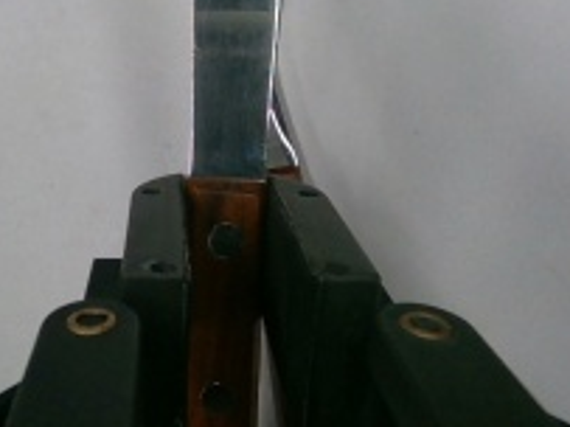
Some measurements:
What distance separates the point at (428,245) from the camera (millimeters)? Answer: 145 millimeters
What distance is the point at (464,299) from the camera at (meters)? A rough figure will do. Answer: 0.14 meters
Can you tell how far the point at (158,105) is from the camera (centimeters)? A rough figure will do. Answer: 16 centimeters
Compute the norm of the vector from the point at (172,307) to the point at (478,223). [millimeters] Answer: 95 millimeters
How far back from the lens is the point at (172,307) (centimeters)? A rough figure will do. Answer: 7 centimeters
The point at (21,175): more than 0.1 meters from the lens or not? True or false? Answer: true
